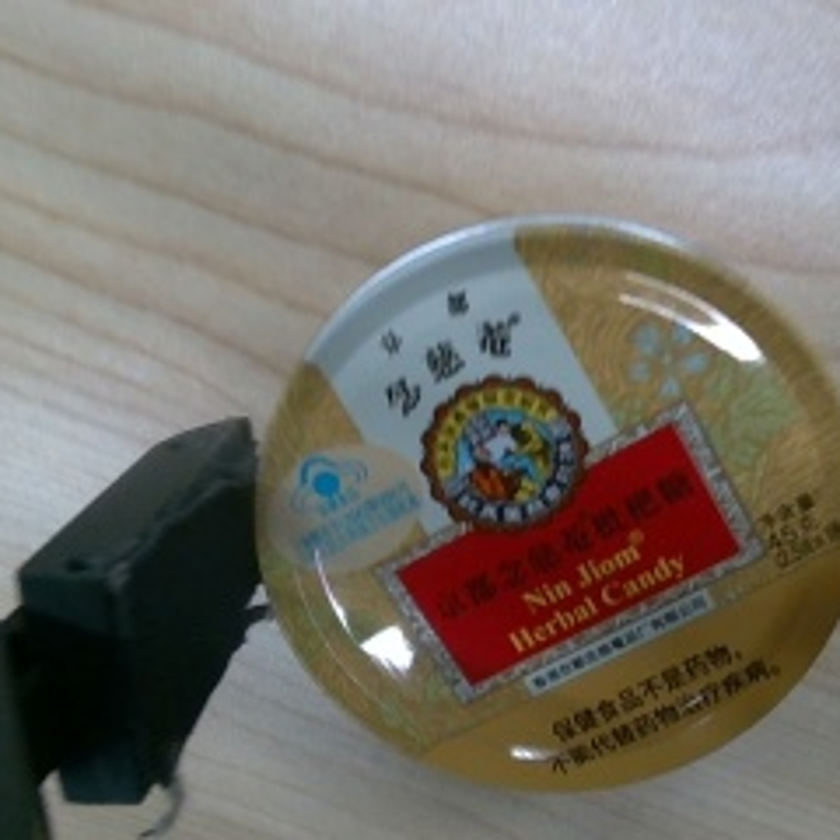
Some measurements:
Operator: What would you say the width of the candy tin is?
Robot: 6.2 centimeters
